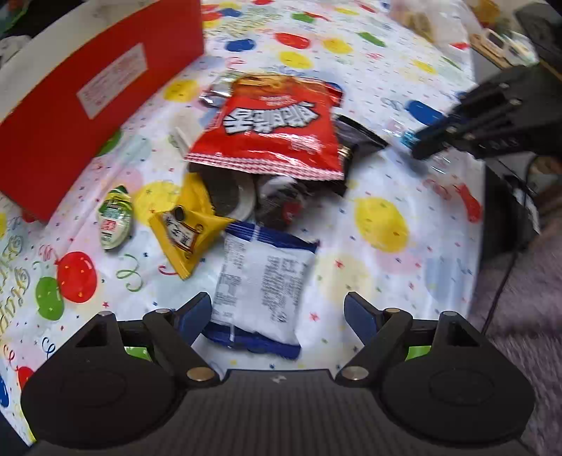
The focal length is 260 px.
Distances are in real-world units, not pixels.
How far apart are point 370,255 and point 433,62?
39.7 cm

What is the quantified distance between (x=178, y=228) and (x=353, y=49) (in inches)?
13.52

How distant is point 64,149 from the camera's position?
0.164 meters

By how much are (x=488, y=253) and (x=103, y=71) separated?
0.396 metres

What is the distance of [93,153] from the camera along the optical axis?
20.3 cm

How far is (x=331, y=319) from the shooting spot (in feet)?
0.564

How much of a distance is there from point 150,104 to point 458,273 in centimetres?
34.5

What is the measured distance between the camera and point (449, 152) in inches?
9.49

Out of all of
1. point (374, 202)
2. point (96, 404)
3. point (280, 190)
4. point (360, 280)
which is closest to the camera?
point (96, 404)

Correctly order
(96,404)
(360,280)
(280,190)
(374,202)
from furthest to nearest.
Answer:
(374,202) > (360,280) > (280,190) > (96,404)

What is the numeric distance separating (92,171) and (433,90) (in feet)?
1.431

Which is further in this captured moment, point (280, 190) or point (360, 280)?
point (360, 280)

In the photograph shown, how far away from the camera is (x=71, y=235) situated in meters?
0.176

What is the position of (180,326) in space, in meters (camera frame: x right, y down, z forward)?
(-0.042, 0.040, 0.103)

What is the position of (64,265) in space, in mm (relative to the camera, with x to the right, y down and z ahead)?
(-180, 27, 166)

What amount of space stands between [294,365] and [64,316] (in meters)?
0.184

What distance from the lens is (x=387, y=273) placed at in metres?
0.187

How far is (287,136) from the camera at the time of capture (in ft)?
0.534

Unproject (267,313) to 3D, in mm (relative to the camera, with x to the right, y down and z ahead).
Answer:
(-6, 48, 153)

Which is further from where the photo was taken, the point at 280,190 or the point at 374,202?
the point at 374,202

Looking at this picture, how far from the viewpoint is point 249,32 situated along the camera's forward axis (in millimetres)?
300

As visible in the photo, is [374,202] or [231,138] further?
[374,202]

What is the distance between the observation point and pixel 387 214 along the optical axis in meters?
0.205
